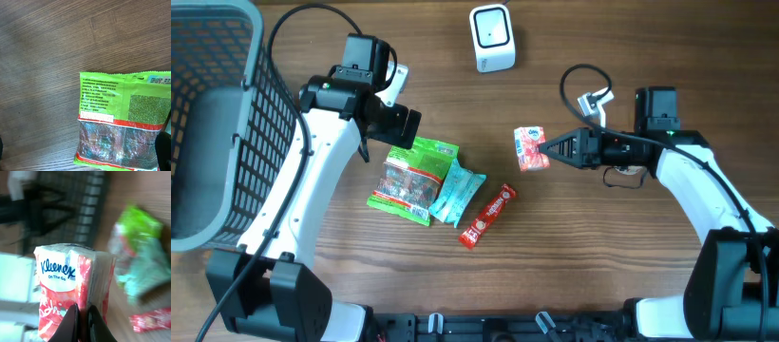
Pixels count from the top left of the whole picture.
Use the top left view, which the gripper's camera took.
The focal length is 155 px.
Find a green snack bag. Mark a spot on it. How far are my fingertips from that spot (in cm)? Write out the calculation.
Where the fingertips would meet: pixel (78, 140), depth ≈ 9.5 cm
Green snack bag: pixel (127, 118), depth ≈ 22.1 cm
Ahead = object depth − fingertip depth = 22.1 − 9.5 = 12.6 cm
Right of the fingertips ≈ 6.9 cm
Down from the fingertips ≈ 1.3 cm
Total distance = √(ahead² + right² + down²) = √(12.6² + 6.9² + 1.3²) = 14.4 cm
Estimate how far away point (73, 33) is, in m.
0.247
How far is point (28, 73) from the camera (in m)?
0.266
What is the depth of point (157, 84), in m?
0.213
